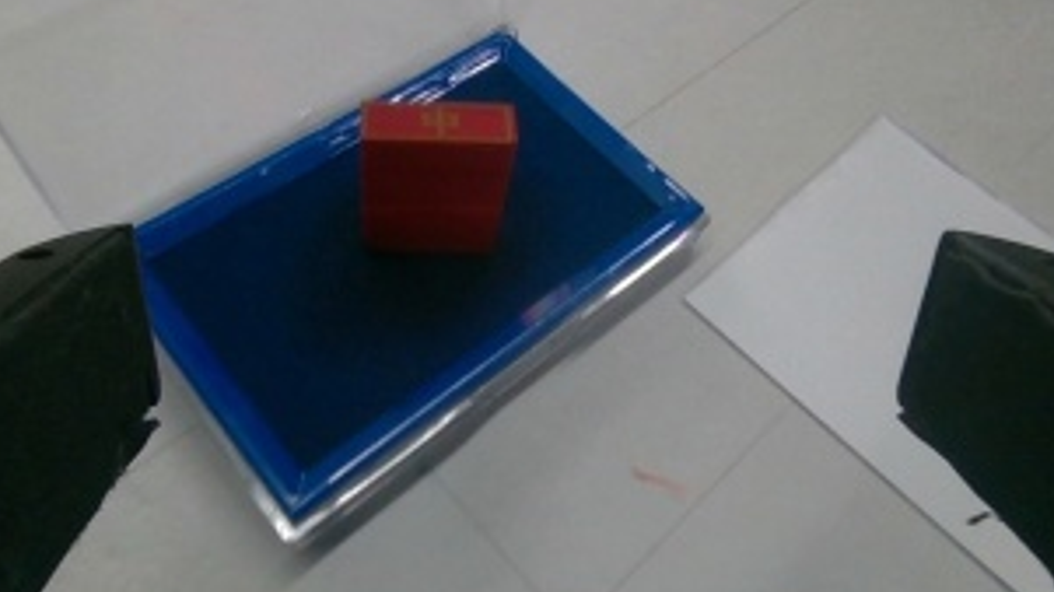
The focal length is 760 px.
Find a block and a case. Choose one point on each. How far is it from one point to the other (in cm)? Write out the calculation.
Block: at (435, 180), depth ≈ 16.7 cm
Case: at (264, 411), depth ≈ 16.8 cm
Offset in the image plane ≈ 6.3 cm
Depth offset = 16.8 - 16.7 = 0.1 cm
Straight-line distance = √(offset in the image plane² + depth offset²) = √(6.3² + 0.1²) = 6.3 cm
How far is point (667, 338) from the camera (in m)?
0.204
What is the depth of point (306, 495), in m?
0.160
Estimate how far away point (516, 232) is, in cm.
19.8
